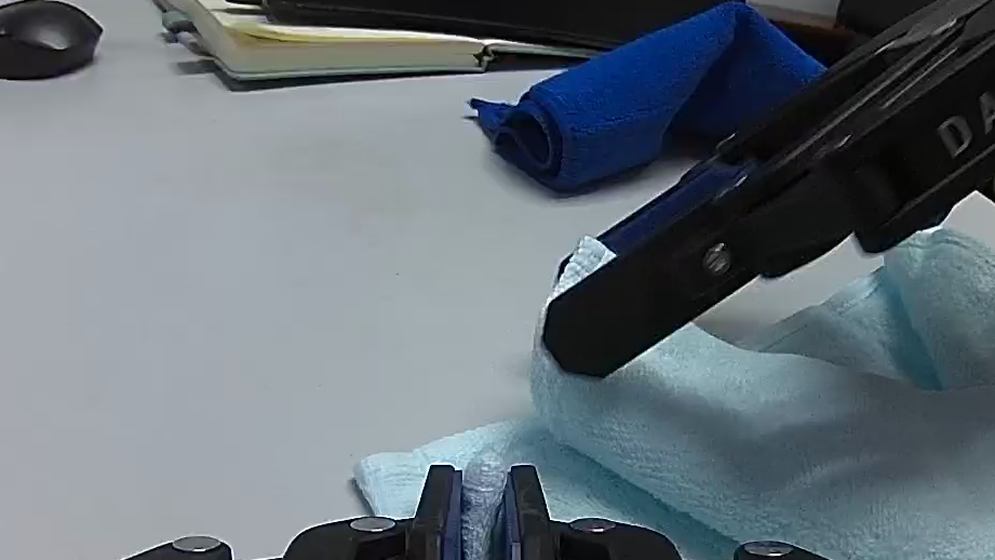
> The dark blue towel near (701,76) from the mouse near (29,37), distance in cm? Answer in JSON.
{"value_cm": 33.9}
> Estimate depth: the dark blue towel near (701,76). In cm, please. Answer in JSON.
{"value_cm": 33.5}
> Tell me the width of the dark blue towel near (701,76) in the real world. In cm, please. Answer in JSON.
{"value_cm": 4.4}
